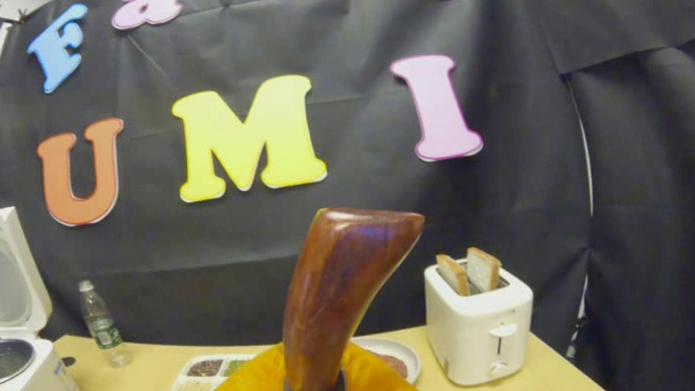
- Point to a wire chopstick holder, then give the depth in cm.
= no wire chopstick holder visible
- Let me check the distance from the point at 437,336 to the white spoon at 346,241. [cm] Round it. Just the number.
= no white spoon visible
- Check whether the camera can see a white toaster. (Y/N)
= Y
